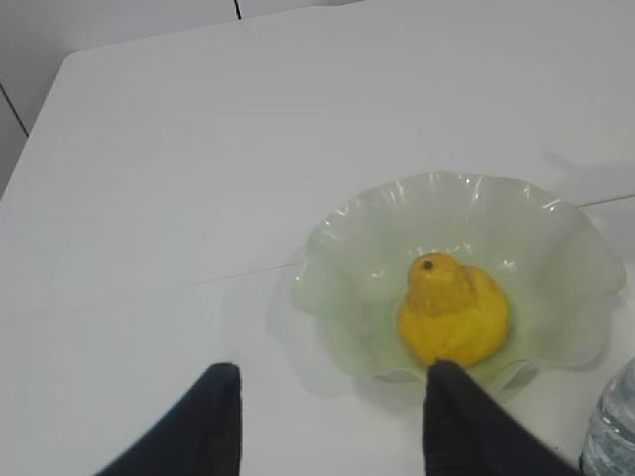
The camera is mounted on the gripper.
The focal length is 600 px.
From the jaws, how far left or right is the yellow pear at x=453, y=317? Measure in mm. right by 80 millimetres
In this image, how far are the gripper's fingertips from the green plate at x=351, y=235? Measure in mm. about 363 millimetres
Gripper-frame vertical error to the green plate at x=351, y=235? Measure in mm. down by 92 millimetres
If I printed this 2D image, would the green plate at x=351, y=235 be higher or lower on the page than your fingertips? higher
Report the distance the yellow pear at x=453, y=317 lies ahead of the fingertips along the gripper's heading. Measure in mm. about 238 millimetres
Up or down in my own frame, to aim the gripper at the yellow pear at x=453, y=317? down
